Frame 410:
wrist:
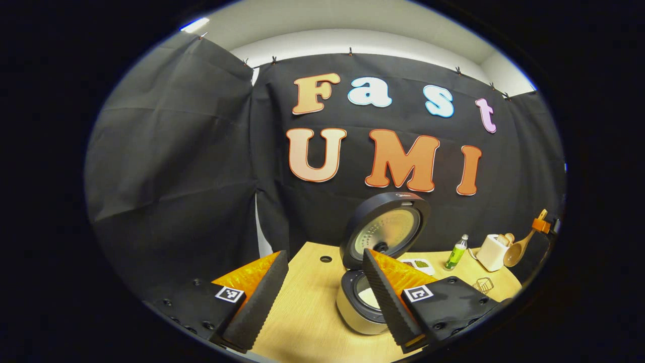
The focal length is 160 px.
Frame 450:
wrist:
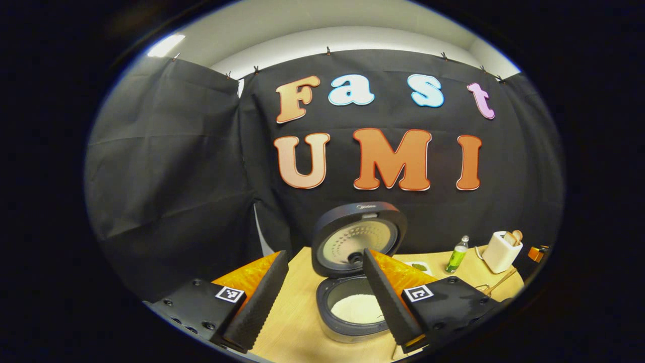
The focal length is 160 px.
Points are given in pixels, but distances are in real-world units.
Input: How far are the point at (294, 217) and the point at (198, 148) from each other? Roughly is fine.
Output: 28 inches.
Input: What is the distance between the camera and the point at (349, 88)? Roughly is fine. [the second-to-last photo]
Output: 28 inches.
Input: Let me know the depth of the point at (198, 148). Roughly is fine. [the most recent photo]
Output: 25 inches.
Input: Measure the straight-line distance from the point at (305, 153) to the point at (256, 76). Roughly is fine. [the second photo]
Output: 33 inches.
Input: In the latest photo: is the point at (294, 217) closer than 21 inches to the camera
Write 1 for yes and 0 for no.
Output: 0
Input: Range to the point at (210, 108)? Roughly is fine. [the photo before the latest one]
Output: 23 inches.
